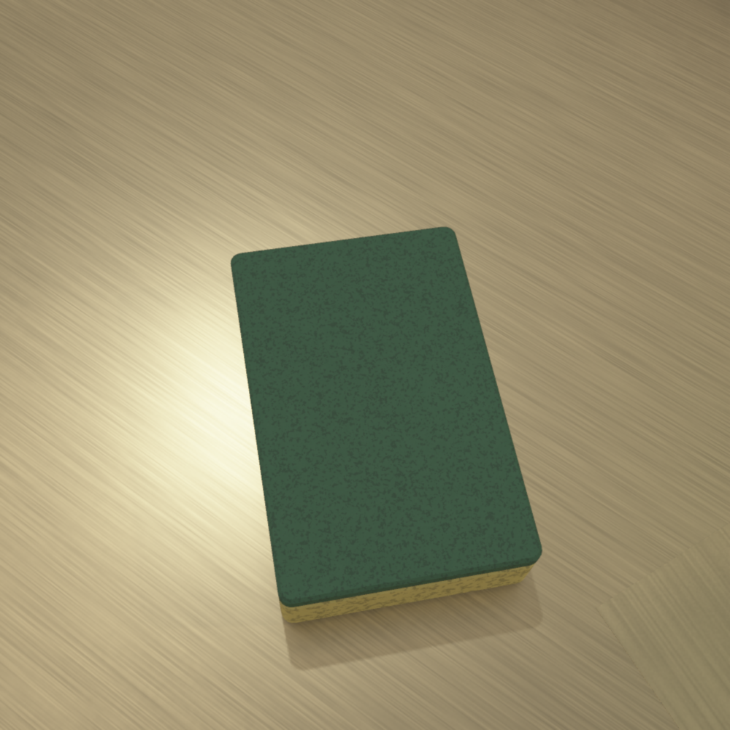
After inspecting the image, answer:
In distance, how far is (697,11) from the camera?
0.397m

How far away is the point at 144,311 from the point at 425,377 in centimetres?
10.2

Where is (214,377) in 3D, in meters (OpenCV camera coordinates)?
(-0.049, 0.004, 0.310)

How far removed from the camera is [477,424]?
277 millimetres

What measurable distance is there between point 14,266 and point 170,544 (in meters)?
0.116

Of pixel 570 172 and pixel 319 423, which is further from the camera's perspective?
pixel 570 172

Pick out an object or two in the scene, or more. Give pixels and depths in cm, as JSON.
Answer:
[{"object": "sponge", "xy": [378, 425], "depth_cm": 27.5}]

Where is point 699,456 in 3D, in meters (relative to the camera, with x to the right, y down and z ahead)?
(0.108, 0.030, 0.304)

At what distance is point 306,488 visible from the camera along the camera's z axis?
0.266 m

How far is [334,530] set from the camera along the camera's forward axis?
26.0cm

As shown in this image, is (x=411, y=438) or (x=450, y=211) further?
(x=450, y=211)

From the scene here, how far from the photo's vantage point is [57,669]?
0.266 m

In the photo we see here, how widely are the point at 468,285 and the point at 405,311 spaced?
23 mm

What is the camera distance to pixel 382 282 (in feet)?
0.977

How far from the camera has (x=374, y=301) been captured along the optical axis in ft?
0.966

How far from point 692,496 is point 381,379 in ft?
0.349

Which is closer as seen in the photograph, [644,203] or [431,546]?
[431,546]

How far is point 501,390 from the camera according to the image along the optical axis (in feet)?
1.023
